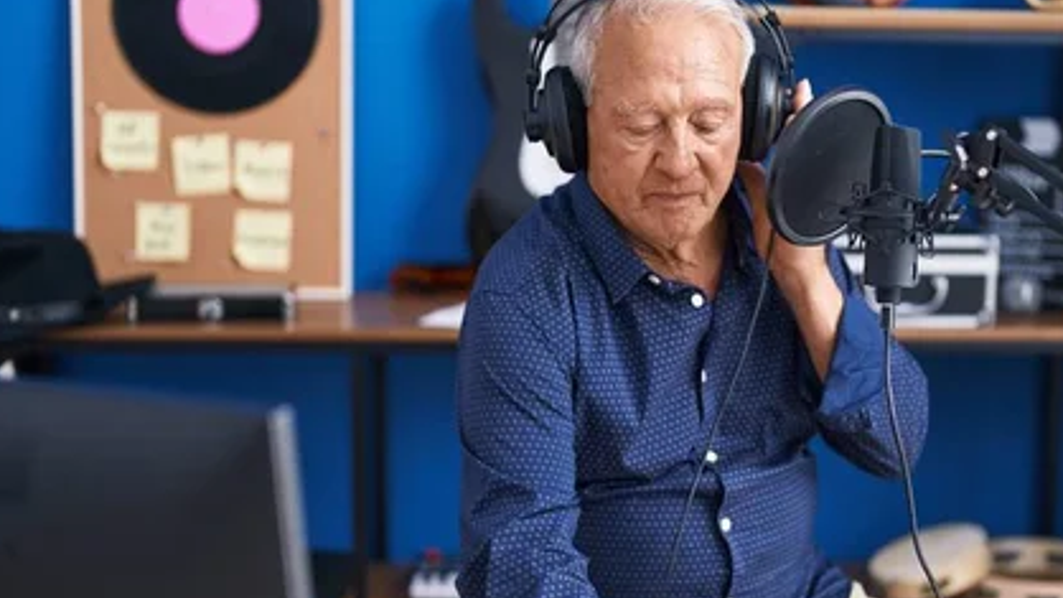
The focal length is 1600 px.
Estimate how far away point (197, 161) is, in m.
2.816
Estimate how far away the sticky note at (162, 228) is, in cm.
282.2
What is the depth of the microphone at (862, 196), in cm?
134.5
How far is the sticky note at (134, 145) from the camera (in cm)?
279.7
